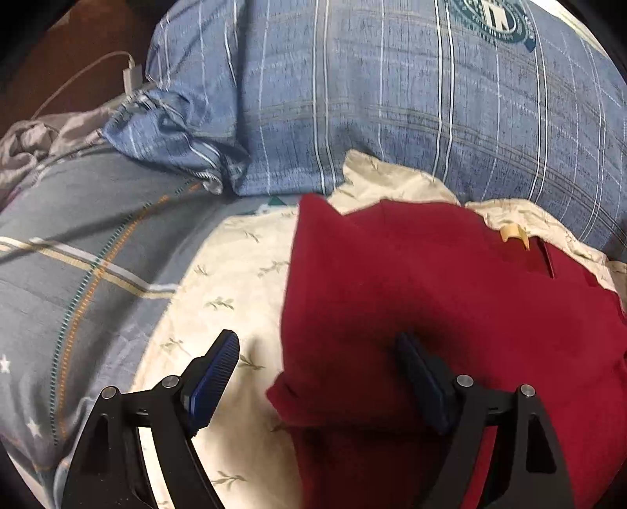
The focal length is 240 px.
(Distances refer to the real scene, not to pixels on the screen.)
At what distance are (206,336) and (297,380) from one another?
82 millimetres

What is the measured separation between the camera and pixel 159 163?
0.746 ft

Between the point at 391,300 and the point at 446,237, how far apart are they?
0.092 m

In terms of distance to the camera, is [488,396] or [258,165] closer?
[488,396]

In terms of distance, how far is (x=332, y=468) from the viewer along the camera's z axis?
8.4 centimetres

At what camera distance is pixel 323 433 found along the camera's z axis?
97 mm

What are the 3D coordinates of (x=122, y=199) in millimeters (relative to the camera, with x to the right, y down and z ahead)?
(-203, -71, 186)

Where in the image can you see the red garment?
[430, 293]

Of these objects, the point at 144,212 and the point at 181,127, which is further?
the point at 181,127

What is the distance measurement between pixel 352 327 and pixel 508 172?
29.2 cm

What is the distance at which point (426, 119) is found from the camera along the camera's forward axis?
0.220 metres

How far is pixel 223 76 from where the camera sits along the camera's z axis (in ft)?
0.733

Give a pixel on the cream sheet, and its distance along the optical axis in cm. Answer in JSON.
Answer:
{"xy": [235, 274], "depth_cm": 19.1}

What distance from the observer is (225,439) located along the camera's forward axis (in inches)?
3.97

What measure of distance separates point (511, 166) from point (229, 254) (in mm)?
348

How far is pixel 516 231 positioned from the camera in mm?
188

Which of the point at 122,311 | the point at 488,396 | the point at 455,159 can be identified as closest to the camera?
the point at 488,396

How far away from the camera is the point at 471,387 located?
0.064 metres

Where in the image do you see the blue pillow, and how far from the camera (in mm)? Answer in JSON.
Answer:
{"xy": [392, 98], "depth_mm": 219}

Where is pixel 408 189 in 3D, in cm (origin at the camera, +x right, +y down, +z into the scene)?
(10.7, -9.0, 25.7)
